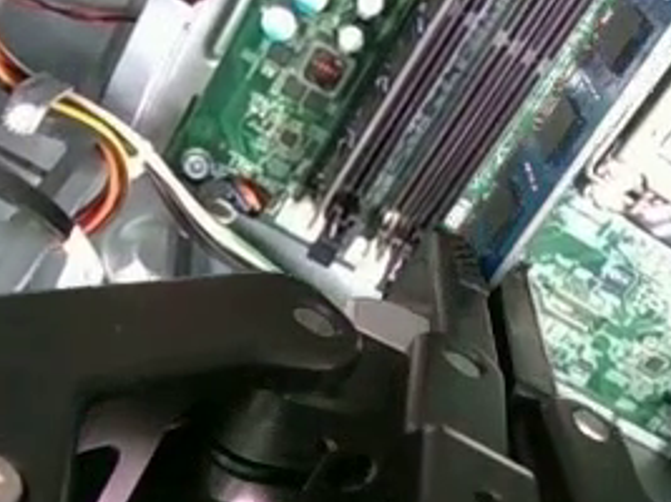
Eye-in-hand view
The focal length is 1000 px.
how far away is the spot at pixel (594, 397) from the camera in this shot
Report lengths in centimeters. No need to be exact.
about 28 cm
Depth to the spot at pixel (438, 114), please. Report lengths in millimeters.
about 245 mm
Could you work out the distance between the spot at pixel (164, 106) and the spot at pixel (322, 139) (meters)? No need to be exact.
about 0.04 m
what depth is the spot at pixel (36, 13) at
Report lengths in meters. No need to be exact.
about 0.26 m
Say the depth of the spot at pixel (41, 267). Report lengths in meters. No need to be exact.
about 0.19 m
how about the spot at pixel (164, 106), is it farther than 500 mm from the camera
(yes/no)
no
